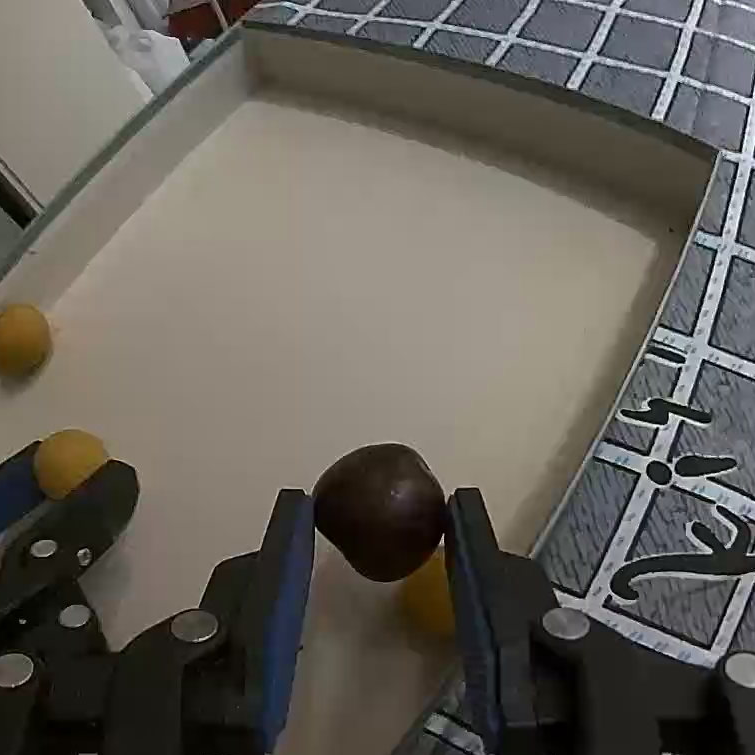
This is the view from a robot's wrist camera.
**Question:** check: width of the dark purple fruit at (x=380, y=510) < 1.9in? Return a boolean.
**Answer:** true

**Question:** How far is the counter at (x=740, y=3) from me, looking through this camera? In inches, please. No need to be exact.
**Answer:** 10in

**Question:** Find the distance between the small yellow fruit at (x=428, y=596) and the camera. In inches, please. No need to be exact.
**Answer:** 5in

